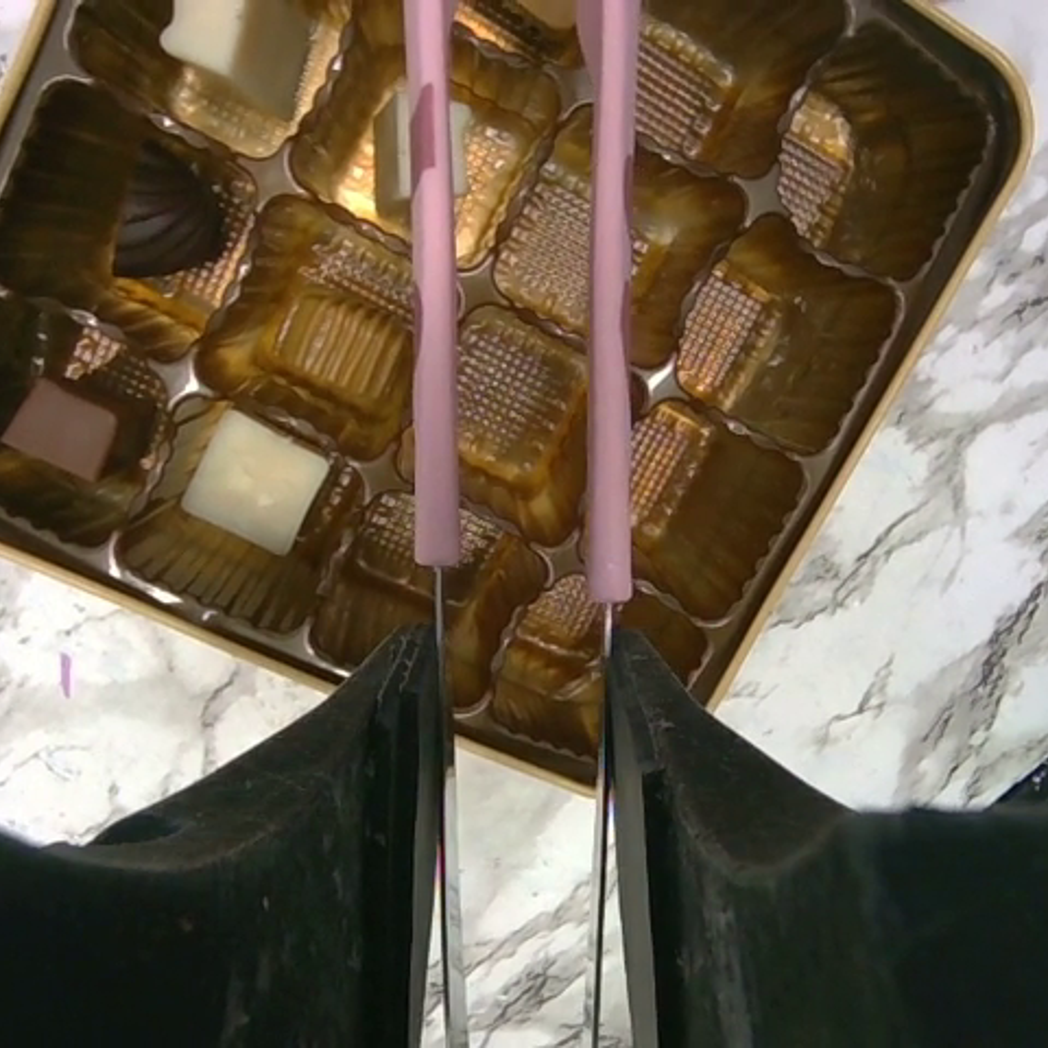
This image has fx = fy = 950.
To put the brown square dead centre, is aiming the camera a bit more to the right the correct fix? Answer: No.
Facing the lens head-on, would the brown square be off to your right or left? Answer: Right.
